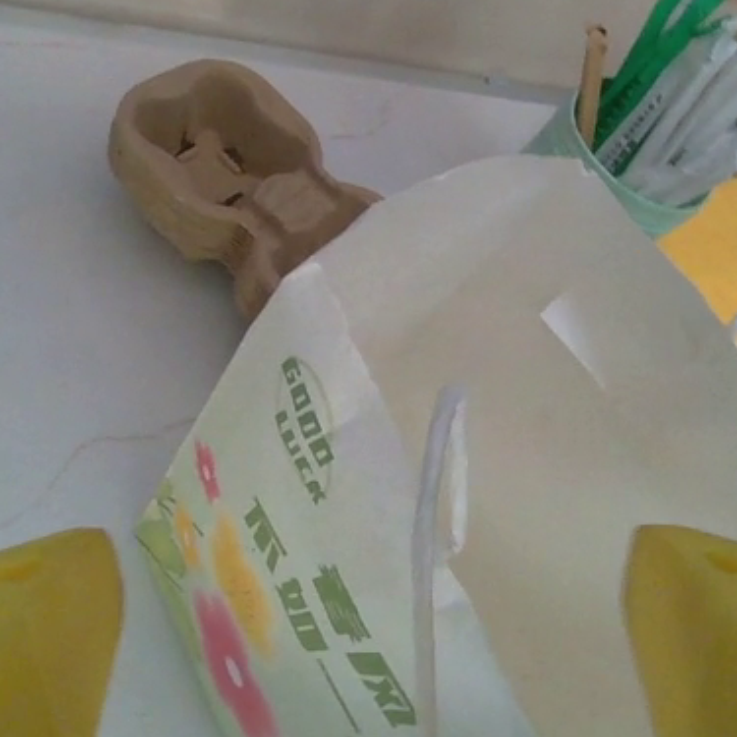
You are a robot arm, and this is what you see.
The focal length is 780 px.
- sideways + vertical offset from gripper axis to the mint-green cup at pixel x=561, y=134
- 11.4 centimeters right / 4.7 centimeters down
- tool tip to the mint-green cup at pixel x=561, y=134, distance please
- 39.4 centimeters
